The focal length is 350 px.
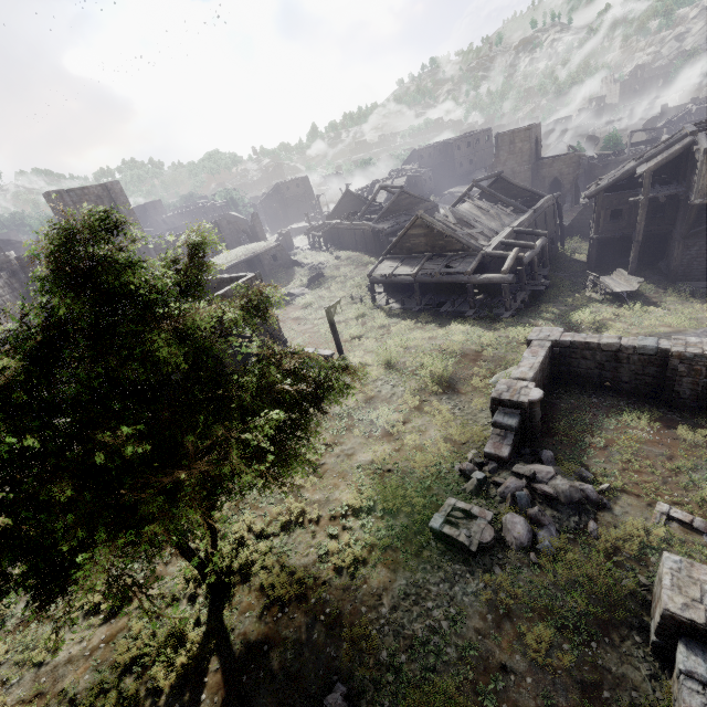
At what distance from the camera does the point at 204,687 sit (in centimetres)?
788

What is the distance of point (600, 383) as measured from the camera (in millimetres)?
15555

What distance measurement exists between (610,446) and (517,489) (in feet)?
14.6

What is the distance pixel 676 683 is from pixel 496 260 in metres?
23.3

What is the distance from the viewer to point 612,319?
21.0m

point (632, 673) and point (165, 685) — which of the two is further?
point (165, 685)

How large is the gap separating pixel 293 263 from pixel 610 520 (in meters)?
36.7

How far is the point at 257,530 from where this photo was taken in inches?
452

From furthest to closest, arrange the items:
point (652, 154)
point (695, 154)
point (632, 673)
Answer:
point (652, 154) > point (695, 154) > point (632, 673)

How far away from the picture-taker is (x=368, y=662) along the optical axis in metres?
7.93

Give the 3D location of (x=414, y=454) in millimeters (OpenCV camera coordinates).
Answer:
(2371, 3909, 13672)

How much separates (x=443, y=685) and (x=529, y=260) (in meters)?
23.4

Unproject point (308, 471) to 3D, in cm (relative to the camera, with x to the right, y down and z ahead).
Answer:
(-174, 458, 1377)

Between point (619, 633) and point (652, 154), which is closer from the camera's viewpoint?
point (619, 633)

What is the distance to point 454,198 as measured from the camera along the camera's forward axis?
56.5 m

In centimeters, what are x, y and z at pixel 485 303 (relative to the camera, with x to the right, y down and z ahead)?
(925, -352, 2477)

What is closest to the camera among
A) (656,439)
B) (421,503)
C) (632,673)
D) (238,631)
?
(632,673)

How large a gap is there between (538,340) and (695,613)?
11047 mm

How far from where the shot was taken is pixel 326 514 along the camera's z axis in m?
11.9

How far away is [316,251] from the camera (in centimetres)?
5000

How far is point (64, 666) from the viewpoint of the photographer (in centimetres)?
881

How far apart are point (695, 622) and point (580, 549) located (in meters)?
3.10

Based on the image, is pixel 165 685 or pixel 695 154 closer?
pixel 165 685
